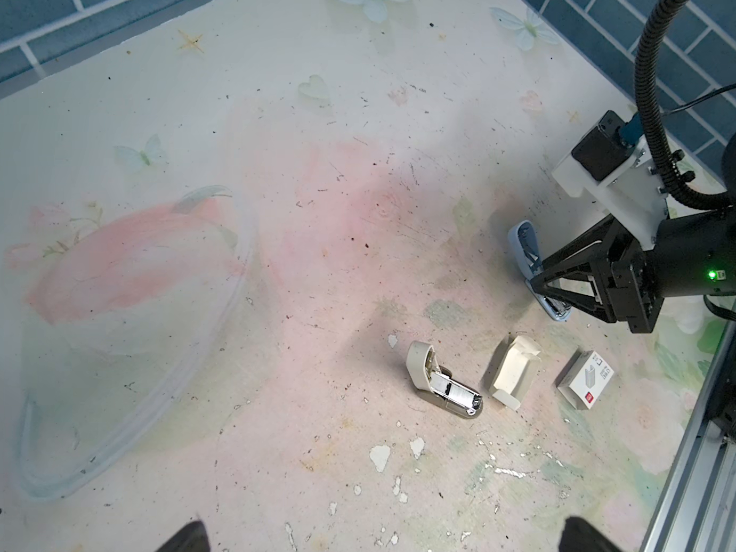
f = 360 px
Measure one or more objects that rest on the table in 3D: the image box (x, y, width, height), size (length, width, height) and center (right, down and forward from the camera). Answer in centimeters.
1. cream plastic part: [406, 341, 28, 51]; [3.7, 1.5, 6.2]; [4.2, 8.0, 30.2] cm

